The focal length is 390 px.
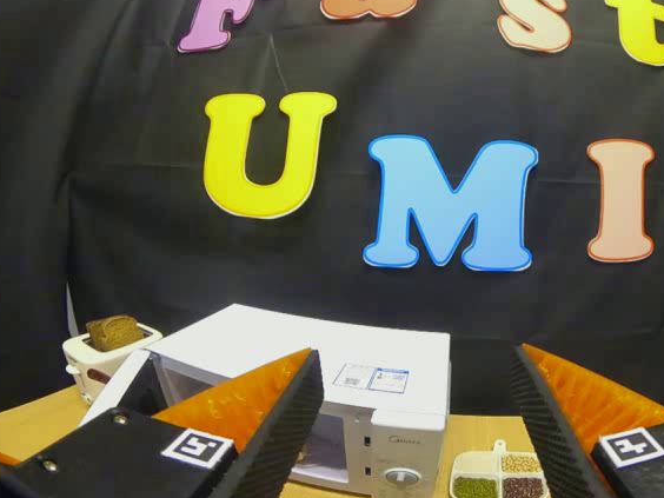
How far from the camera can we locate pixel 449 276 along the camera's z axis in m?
0.745

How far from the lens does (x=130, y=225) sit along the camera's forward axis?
2.807 feet

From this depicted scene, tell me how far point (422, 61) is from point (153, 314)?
0.927m

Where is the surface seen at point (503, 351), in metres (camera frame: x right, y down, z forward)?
(0.352, 0.262, 0.726)

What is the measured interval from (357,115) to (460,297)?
48.6cm

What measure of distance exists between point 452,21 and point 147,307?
106.7 centimetres

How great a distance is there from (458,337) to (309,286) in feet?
1.113

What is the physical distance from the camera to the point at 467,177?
0.711 meters

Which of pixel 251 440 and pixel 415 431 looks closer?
pixel 251 440

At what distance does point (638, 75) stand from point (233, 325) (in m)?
1.038

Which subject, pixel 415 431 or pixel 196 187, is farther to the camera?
pixel 196 187

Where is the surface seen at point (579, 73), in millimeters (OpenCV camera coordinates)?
(536, -436, 615)

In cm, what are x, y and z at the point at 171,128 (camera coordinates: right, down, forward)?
(-40.9, -30.9, 82.6)

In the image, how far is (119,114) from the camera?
842 millimetres

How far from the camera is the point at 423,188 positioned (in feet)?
2.412

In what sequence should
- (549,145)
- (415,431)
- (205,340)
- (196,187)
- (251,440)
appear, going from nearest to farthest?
(251,440) → (415,431) → (205,340) → (549,145) → (196,187)

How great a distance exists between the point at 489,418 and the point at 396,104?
778 millimetres

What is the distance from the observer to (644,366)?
609 mm

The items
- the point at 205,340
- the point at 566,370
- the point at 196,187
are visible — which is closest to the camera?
the point at 566,370

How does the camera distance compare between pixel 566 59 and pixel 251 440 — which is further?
pixel 566 59

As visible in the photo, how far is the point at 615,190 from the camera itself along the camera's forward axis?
24.31 inches

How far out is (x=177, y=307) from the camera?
860 mm

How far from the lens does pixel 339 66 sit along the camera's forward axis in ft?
2.431
